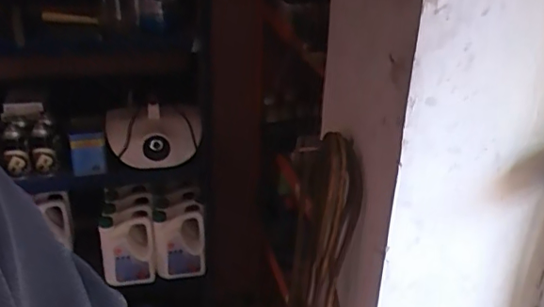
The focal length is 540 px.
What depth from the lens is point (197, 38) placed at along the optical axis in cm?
136.6

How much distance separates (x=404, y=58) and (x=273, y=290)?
48.06 inches

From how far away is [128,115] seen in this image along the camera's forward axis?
1.50m

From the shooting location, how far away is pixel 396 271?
2.660 ft

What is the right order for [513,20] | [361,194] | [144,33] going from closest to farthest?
1. [513,20]
2. [361,194]
3. [144,33]

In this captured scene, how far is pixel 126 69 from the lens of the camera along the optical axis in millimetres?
1403

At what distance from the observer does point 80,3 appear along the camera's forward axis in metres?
1.34

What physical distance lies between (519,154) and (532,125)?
0.05 m

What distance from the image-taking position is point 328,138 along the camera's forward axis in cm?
86.5

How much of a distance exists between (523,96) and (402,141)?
0.20 m

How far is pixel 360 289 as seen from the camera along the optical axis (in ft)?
2.87

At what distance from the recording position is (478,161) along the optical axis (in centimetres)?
76.5

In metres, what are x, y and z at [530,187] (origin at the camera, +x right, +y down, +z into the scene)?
(0.384, 0.051, 0.803)

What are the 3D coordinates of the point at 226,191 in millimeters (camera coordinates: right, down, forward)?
(-156, 130, 1847)

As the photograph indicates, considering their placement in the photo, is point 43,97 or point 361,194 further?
point 43,97

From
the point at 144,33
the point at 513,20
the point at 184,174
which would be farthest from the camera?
the point at 184,174

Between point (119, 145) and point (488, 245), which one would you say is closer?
point (488, 245)

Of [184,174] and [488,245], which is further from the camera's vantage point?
[184,174]

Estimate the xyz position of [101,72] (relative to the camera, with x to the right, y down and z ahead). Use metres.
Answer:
(-0.452, -0.216, 1.431)

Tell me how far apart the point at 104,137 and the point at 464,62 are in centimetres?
100.9

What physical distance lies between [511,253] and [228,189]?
1114mm

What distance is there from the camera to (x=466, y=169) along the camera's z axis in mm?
762

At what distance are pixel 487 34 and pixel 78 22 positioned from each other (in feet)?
3.38
